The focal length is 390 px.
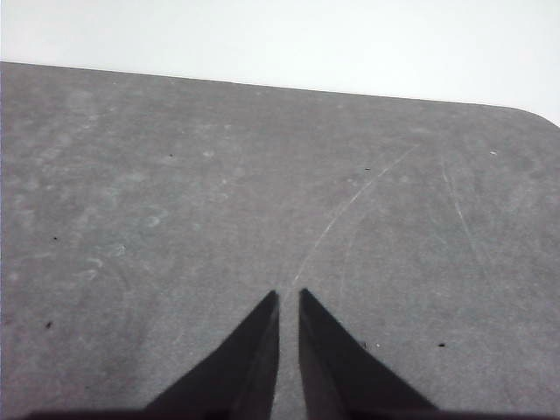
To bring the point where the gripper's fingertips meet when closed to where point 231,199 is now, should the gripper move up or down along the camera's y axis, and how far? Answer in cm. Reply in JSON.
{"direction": "up", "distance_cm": 3.8}

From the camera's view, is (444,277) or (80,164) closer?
(444,277)

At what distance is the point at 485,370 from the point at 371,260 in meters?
0.111

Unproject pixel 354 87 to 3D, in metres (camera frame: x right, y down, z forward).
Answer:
(0.118, -0.212, 0.687)

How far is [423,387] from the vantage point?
23.6 cm

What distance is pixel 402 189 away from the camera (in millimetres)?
434

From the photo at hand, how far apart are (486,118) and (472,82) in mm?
70

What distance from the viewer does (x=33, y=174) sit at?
376 mm

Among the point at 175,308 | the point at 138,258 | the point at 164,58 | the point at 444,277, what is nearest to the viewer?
the point at 175,308

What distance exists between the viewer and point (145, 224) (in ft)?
1.091

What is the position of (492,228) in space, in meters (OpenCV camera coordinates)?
(0.201, 0.020, 0.389)

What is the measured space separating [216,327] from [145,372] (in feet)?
0.159

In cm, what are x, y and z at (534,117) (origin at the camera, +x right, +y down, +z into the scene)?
(44.4, -16.4, 71.3)

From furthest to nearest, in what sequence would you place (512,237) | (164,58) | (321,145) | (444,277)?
(164,58) → (321,145) → (512,237) → (444,277)

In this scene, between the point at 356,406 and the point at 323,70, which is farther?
the point at 323,70

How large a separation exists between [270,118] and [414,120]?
23.2cm

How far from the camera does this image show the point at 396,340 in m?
0.262

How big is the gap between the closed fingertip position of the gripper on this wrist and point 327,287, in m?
0.176

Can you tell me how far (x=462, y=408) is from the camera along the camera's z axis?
0.749ft

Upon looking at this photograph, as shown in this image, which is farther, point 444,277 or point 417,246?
point 417,246

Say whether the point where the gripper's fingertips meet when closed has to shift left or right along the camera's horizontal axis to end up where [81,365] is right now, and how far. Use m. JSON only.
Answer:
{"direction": "left", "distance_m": 0.116}

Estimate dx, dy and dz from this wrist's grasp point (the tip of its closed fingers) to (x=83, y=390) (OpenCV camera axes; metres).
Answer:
(-0.109, 0.067, 0.087)

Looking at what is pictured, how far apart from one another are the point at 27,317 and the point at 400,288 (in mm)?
254

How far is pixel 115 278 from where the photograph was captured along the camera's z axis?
0.913ft

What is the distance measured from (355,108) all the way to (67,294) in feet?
1.651

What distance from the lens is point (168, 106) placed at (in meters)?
0.559

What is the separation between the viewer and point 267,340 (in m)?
0.092
